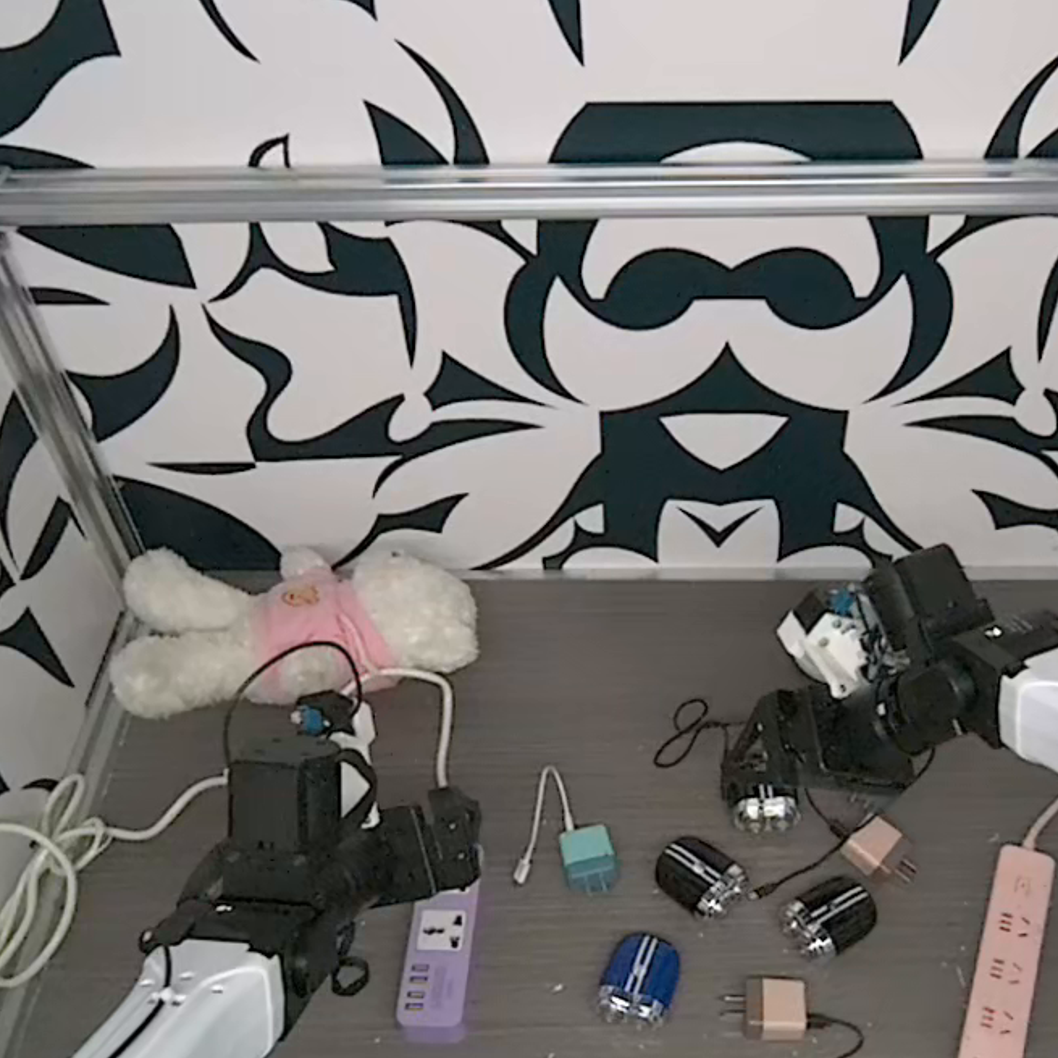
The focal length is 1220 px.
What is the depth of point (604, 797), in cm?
105.0
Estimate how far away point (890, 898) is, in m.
0.986
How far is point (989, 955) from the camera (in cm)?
93.9
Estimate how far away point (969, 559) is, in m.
1.261
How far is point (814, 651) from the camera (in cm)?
88.2
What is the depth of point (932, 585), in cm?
77.7
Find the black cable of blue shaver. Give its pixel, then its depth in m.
(818, 1018), 0.917 m
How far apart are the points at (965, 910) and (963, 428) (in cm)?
45.0
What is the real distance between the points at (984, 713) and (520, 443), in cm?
59.5
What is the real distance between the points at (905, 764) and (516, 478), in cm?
49.9
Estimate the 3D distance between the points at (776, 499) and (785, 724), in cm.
42.0
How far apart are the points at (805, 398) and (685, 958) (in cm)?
51.5
